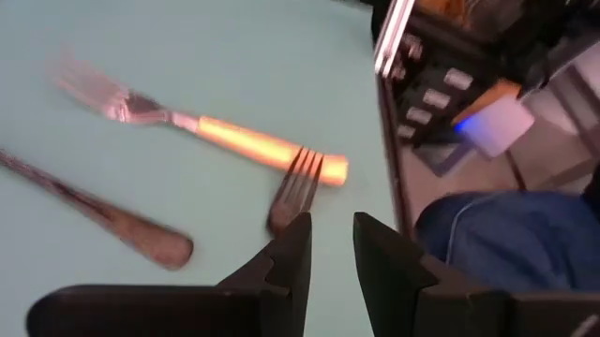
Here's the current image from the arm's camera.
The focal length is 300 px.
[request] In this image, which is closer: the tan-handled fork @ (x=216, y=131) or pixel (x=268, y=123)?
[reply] the tan-handled fork @ (x=216, y=131)
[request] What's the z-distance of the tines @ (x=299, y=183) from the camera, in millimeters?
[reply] 215 mm
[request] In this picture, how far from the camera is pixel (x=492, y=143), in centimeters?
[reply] 62.4 cm
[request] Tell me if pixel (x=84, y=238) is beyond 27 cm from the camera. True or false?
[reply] false
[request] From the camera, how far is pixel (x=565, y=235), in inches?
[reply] 14.1 in
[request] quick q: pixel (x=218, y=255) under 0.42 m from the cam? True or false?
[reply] true
